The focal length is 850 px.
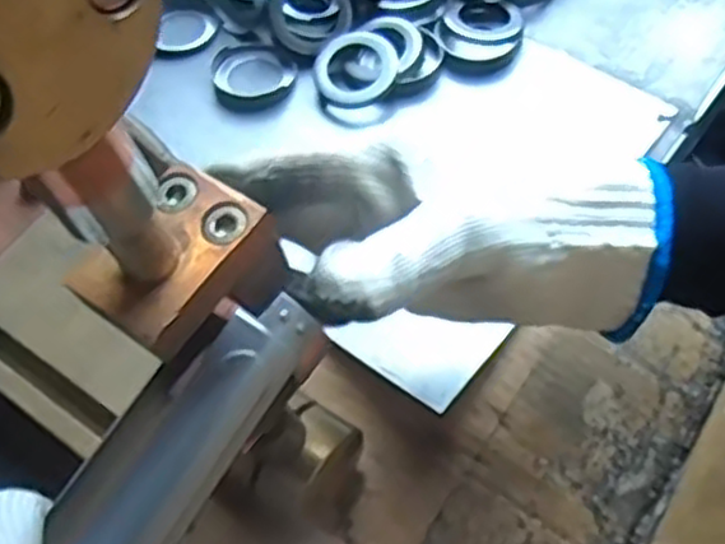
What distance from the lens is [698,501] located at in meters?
0.40

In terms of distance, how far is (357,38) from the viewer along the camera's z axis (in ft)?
1.72

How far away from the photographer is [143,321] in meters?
0.23

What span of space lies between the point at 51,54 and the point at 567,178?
16.46 inches

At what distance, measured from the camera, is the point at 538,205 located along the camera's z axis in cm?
52.7

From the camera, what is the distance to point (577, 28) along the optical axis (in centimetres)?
55.4

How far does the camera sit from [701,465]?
416mm

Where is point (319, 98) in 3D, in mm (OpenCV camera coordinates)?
(-27, -108, 523)

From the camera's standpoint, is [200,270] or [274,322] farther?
[274,322]

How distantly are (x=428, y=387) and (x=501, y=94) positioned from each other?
222 mm

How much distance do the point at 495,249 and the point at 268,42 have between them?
0.31m

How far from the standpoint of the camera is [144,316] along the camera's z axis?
0.23m

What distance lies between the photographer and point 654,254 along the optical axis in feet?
1.07

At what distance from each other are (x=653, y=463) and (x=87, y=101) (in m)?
0.36

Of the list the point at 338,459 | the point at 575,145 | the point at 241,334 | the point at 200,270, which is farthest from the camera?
the point at 575,145

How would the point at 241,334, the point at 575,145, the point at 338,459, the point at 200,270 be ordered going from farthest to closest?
1. the point at 575,145
2. the point at 338,459
3. the point at 241,334
4. the point at 200,270

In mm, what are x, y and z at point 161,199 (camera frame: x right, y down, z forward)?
(-59, -22, 251)

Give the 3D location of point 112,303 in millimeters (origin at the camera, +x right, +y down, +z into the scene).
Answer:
(-68, 8, 235)

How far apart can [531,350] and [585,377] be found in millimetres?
31

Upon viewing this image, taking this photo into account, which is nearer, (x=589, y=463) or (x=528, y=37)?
(x=589, y=463)

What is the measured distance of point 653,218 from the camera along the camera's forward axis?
1.083 ft

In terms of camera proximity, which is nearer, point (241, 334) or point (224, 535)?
point (241, 334)
